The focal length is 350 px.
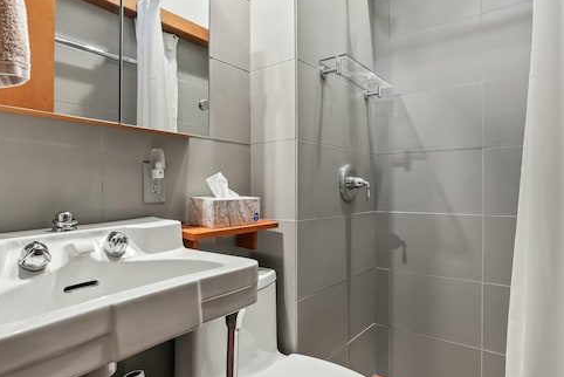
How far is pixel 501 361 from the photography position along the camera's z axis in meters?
1.54

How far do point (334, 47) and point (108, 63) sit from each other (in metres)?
0.96

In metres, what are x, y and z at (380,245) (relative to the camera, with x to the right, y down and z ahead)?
(0.50, 0.29, 1.85)

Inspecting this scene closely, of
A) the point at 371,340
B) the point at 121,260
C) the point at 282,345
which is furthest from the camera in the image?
the point at 371,340

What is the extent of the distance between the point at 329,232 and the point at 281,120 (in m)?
0.51

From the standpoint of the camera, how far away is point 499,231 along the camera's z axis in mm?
1560

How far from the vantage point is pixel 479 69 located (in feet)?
5.28

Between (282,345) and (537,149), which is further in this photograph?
(282,345)

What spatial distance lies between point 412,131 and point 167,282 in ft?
4.88

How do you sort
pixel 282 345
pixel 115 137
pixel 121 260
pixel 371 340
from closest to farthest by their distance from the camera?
pixel 121 260 → pixel 115 137 → pixel 282 345 → pixel 371 340

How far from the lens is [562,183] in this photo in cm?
106

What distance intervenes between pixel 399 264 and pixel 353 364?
523 millimetres

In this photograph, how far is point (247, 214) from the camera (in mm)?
1250

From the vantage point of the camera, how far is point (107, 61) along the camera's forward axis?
0.97 meters

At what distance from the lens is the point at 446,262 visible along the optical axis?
1675 millimetres

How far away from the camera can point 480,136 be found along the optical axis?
160 cm

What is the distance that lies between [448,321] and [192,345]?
120 centimetres

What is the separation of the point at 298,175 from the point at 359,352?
952 millimetres

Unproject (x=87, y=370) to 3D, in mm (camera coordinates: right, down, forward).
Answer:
(-280, 261, 488)

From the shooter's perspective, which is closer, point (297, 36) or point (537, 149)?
point (537, 149)

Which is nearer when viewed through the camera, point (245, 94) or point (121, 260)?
point (121, 260)

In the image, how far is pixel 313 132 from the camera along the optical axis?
1.41m

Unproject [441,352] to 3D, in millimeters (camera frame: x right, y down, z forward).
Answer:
(724, 752, 1673)
